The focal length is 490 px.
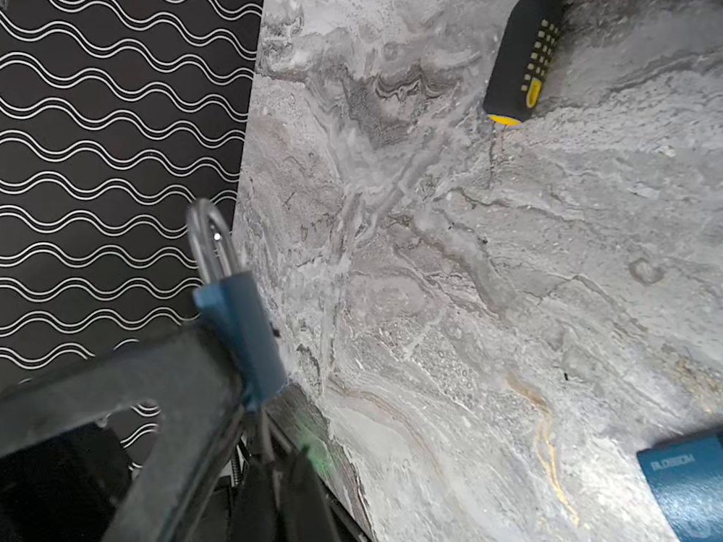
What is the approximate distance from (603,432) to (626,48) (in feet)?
0.596

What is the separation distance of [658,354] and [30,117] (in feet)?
1.963

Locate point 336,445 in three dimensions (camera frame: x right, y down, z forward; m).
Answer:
(-0.027, 0.140, 0.447)

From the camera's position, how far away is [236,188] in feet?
2.237

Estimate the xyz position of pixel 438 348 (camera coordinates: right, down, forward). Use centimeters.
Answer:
(4.9, 4.8, 35.7)

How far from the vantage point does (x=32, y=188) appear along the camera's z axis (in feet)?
1.676

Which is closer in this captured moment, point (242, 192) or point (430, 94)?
point (430, 94)

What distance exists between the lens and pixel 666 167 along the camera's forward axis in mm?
252

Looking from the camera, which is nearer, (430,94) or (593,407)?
(593,407)

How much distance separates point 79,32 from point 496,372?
546mm

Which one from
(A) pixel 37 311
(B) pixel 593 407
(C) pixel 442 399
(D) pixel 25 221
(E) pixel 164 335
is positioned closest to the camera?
(E) pixel 164 335

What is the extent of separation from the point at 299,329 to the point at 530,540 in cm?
25.6

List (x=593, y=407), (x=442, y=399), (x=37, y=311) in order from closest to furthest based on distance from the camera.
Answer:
(x=593, y=407), (x=442, y=399), (x=37, y=311)

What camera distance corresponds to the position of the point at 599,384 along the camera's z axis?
27.8 cm

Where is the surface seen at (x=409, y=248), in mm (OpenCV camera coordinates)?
(32, -18, 378)

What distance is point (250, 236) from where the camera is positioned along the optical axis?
58.2cm

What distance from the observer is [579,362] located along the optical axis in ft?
0.937

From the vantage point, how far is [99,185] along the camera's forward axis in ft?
1.828

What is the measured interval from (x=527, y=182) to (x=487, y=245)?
0.147 feet

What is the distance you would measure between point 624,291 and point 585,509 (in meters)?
0.107

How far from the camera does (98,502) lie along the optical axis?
118 millimetres

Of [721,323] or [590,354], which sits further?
[590,354]

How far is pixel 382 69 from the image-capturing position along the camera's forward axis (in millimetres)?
398
